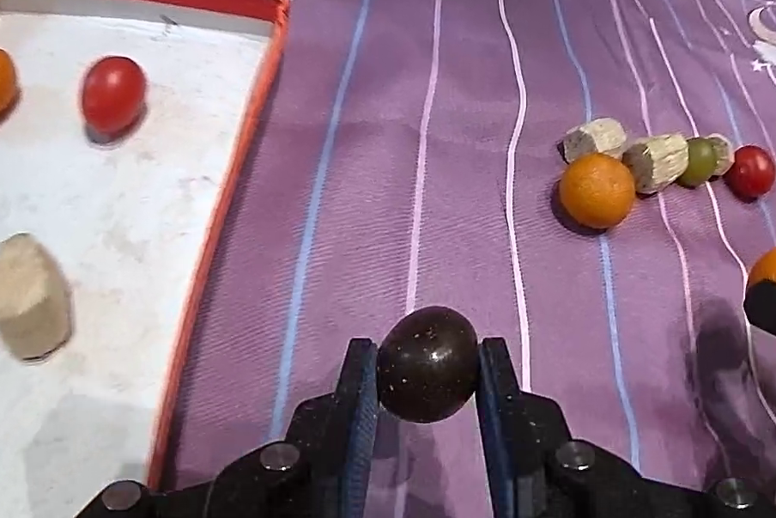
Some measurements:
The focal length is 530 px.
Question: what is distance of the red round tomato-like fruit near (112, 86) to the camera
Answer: about 18.5 centimeters

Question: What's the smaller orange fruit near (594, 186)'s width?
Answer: about 3.4 centimeters

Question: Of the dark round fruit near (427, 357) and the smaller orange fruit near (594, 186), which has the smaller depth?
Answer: the dark round fruit

